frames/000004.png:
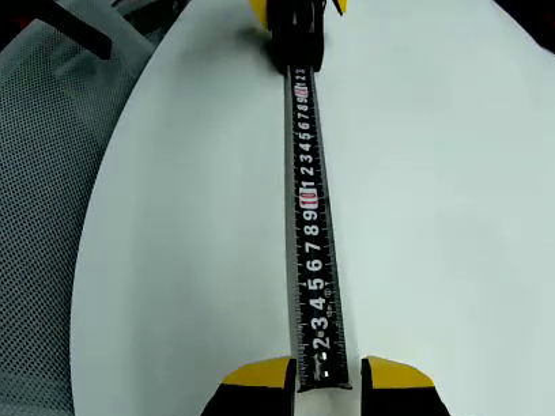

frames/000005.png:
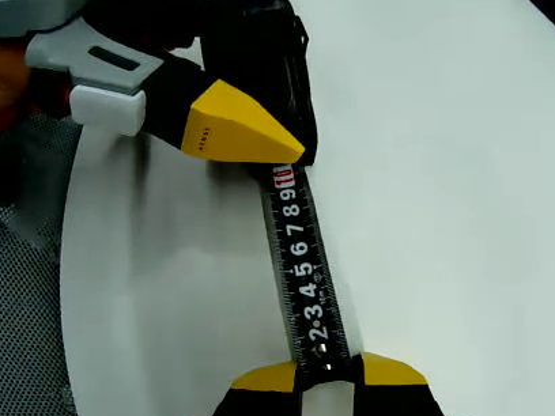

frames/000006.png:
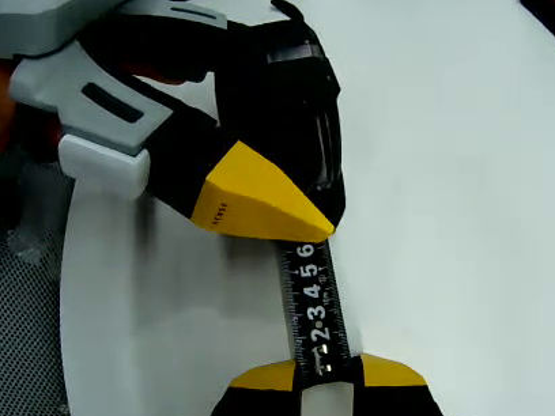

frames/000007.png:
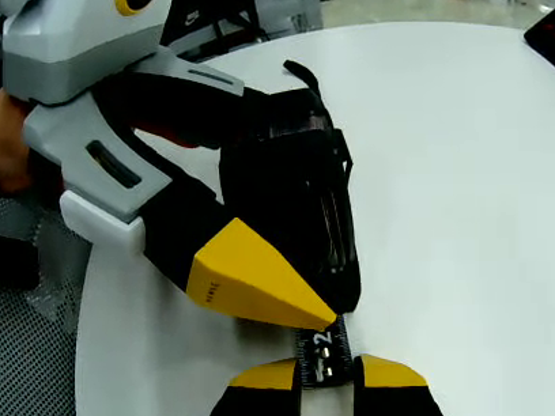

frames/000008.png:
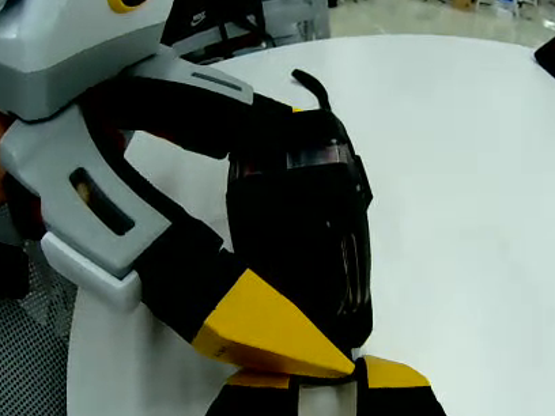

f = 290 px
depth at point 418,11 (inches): 96.7
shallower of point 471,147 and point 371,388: point 371,388
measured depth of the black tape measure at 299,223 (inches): 3.8
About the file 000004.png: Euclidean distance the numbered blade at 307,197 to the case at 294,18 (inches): 6.4
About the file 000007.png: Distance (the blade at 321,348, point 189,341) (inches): 3.4
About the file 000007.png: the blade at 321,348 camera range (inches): 4.1
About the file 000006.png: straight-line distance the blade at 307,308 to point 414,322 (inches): 2.2
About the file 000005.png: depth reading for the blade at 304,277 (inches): 4.5
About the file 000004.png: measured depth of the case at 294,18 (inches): 8.2
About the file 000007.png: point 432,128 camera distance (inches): 7.6
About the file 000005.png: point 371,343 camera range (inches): 4.7
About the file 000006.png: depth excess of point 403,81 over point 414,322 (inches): 2.4
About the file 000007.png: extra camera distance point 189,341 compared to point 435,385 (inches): 1.9
